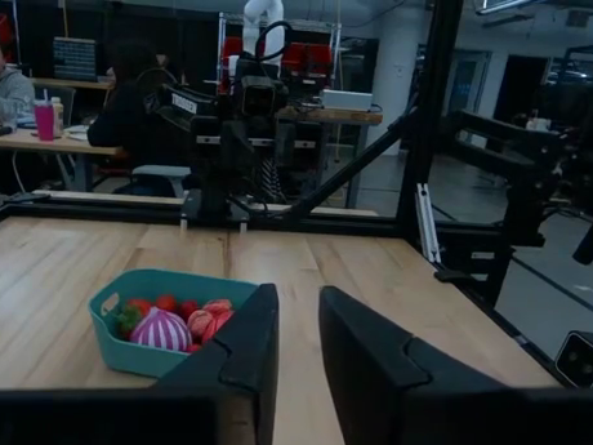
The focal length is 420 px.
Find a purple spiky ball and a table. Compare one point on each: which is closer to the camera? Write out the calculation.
Purple spiky ball: pixel (161, 332), depth: about 36.8 cm
Table: pixel (92, 146), depth: about 205.4 cm
Compare the depths: 36.8 < 205.4
Answer: purple spiky ball
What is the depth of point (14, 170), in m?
2.337
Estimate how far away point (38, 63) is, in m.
4.314
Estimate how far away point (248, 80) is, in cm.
60.1
